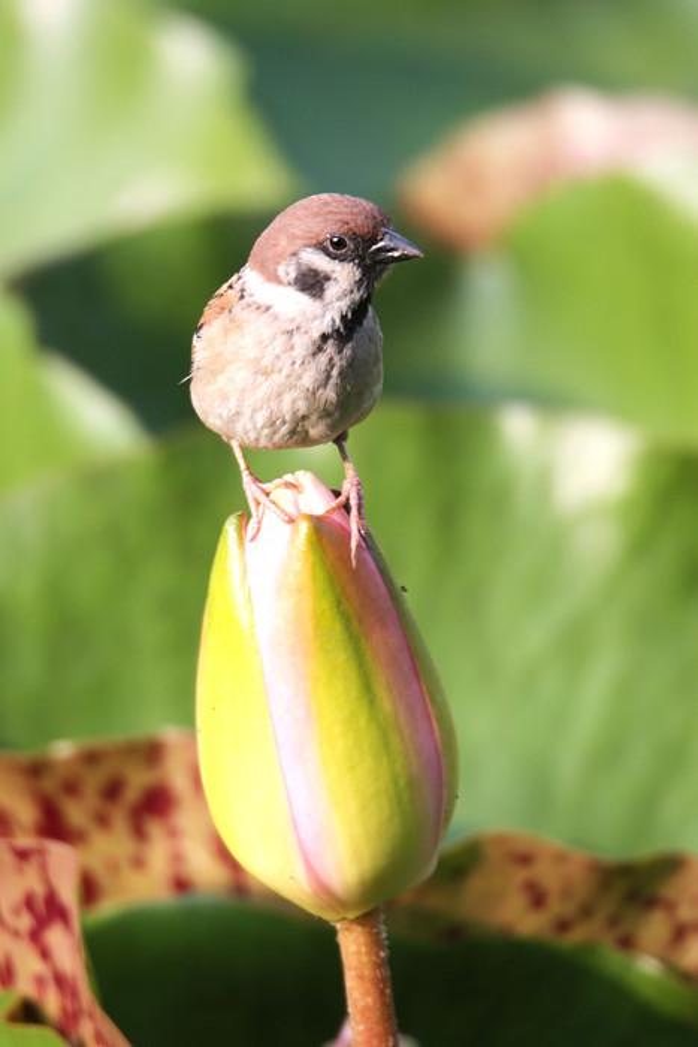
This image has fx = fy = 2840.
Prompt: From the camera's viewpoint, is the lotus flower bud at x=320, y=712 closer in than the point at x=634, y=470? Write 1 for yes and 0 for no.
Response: 1

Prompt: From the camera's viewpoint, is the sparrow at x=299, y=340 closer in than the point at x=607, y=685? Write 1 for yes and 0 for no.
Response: 1

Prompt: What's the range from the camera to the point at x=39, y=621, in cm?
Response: Close to 85.0 cm.

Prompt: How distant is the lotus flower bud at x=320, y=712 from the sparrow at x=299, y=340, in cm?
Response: Straight line: 8.3 cm.

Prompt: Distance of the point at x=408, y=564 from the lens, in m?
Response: Estimated at 0.876 m.

